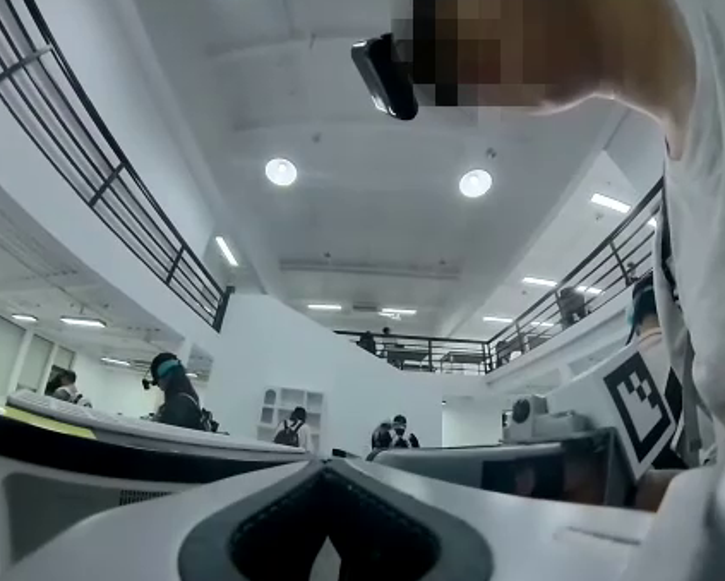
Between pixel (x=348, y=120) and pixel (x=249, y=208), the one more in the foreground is pixel (x=348, y=120).
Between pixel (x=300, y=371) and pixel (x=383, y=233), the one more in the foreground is pixel (x=300, y=371).
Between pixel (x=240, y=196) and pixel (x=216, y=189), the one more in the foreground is pixel (x=216, y=189).
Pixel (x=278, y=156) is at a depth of 15.4 ft.
